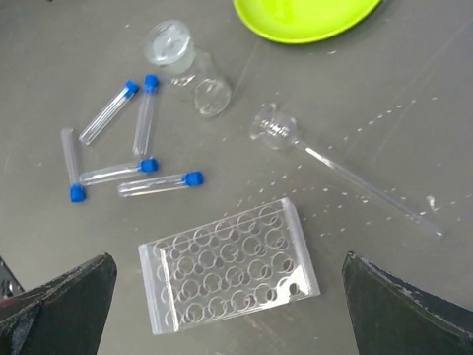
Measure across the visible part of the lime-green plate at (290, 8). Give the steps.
Actual size ≈ 12.7 cm
Edges: (236, 8), (372, 8)
Size in pixels = 372 − 236 = 136 px
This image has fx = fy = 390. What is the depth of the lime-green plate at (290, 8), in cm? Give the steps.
Distance = focal length × actual size ÷ size in pixels = 390 × 12.7 ÷ 136 = 36.4 cm
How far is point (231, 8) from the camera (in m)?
0.395
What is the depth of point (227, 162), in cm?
35.7
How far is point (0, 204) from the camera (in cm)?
43.5
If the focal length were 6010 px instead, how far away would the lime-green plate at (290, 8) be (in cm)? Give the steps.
Distance = focal length × actual size ÷ size in pixels = 6010 × 12.7 ÷ 136 = 561.2 cm
